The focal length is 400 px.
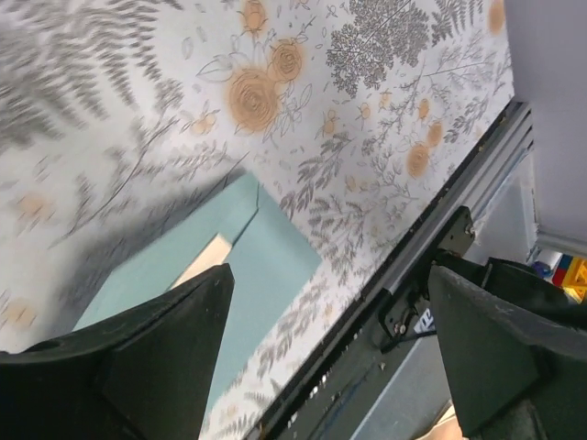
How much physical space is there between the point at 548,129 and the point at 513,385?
2.131 feet

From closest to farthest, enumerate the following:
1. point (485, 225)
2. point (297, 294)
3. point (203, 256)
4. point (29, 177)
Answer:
point (29, 177)
point (203, 256)
point (297, 294)
point (485, 225)

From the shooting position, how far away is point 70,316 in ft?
0.828

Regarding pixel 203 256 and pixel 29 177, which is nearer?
pixel 29 177

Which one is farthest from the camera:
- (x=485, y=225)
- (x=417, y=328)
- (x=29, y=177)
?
(x=485, y=225)

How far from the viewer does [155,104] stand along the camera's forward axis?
25.3cm

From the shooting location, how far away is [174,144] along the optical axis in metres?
0.266

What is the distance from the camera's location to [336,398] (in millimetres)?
444

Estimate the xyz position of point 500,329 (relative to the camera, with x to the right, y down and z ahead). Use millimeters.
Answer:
(45, 24, 81)

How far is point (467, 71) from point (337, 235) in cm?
26.4

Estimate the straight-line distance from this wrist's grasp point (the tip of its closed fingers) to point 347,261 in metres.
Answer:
0.256

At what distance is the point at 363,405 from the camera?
1.571 ft

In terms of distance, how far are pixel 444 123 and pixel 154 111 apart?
33.2 cm

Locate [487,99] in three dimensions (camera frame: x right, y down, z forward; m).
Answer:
(0.258, -0.160, 0.500)

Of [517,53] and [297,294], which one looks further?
[517,53]

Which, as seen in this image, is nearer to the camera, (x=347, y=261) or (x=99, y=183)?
(x=99, y=183)

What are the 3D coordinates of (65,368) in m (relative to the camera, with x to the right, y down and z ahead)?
(-0.034, 0.022, 0.062)

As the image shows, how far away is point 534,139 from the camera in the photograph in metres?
0.615

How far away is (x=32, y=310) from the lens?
0.239 metres

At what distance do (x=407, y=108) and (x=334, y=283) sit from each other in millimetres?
197

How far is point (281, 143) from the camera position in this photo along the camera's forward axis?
0.317 metres

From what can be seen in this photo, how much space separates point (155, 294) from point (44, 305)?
6.4cm

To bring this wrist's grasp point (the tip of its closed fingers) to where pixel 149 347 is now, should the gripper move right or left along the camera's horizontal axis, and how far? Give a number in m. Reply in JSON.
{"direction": "left", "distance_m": 0.044}

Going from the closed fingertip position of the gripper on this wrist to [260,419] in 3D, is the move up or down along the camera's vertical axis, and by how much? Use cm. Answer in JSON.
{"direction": "down", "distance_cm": 17.1}

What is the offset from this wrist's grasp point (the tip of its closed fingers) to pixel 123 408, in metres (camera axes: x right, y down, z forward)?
(-0.045, 0.015, -0.072)

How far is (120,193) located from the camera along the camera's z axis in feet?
0.830

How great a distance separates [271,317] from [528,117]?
515mm
